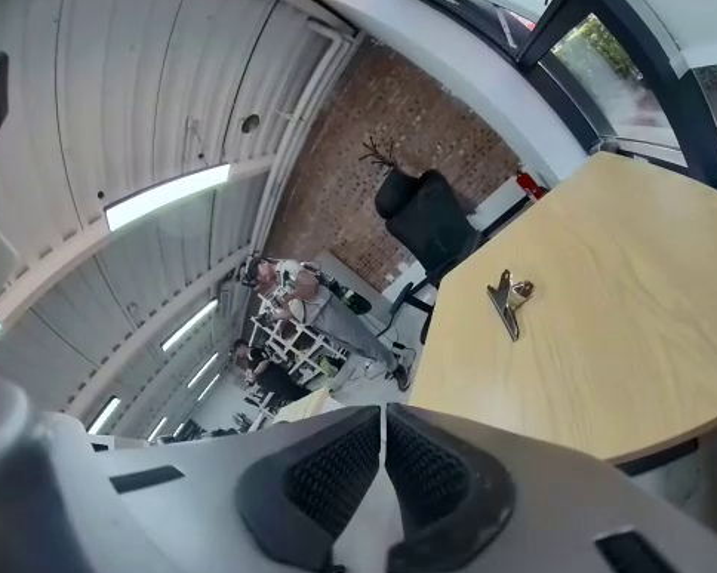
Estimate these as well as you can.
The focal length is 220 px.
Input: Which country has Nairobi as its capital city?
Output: Kenya
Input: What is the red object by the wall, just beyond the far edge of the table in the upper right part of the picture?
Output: A fire extinguisher
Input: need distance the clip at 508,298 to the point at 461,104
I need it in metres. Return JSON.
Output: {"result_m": 2.59}
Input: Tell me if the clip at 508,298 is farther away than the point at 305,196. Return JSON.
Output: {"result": false}
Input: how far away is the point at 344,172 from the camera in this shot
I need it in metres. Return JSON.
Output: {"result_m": 2.82}
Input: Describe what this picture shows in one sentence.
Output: A tilted wide-angle view from above a gripper shows a metal clip on a light wooden table, with a black office chair, a brick wall and people in the background of a workspace.
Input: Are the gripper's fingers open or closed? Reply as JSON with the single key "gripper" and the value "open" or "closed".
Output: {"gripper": "closed"}
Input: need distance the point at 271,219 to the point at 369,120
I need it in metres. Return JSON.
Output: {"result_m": 2.19}
